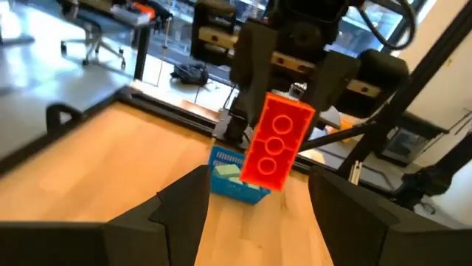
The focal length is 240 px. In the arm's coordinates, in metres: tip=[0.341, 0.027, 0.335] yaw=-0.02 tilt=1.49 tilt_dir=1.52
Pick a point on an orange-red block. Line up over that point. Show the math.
Orange-red block: at (287, 114)
Spot straight below the gripper: below the image
Gap right in the image ≈ 0.013 m
Gap up in the image ≈ 0.045 m
Image right, in the arm's axes = (cos(yaw), sin(yaw)) = (cos(-0.02), sin(-0.02)) = (1.000, -0.020)
Image up, in the arm's axes = (-sin(yaw), cos(yaw)) = (0.020, 1.000)
Move = gap right × image right + gap up × image up = 0.013 × (1.000, -0.020) + 0.045 × (0.020, 1.000) = (0.014, 0.045) m
Goal = tip + move = (0.341, 0.027) + (0.014, 0.045) = (0.355, 0.072) m
Length of the move = √(0.014² + 0.045²) = 0.047 m
Lined up before moving (within 0.02 m)? 0.047 ≥ 0.02, so no
